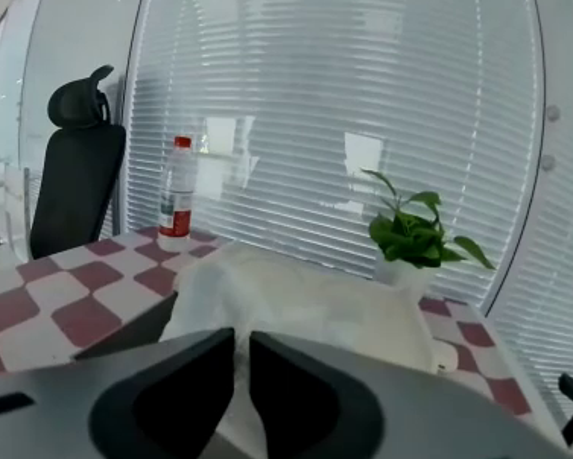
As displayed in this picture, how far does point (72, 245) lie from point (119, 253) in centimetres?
25.1

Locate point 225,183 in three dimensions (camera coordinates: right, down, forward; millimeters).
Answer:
(-151, -117, 555)

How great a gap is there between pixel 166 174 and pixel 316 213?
12.99 inches

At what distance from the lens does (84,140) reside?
0.46 meters

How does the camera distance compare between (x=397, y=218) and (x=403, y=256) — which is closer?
(x=403, y=256)

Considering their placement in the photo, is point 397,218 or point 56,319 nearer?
point 56,319

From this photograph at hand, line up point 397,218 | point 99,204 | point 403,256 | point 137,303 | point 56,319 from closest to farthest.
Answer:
point 56,319 → point 137,303 → point 403,256 → point 397,218 → point 99,204

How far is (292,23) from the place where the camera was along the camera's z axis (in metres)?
0.43

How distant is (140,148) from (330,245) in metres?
0.62

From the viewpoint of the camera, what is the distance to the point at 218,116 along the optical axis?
518 millimetres

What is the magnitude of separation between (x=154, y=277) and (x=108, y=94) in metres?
0.69

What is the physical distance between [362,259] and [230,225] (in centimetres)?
33.2

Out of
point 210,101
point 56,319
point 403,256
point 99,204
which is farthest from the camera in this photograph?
point 210,101

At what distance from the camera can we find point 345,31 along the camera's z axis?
1.349 feet

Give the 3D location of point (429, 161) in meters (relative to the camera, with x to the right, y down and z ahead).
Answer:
(0.303, -0.138, 0.447)

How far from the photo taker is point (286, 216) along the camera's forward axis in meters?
0.54

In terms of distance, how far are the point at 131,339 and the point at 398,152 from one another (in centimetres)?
53.9

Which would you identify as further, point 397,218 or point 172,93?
point 172,93

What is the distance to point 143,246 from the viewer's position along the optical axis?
42.0 cm

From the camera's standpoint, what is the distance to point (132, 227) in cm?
66.0

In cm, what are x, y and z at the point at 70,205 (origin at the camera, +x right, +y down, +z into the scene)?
(-57.9, -6.3, 45.7)

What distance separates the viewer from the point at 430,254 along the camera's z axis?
11.42 inches

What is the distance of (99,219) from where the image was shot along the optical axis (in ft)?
1.42
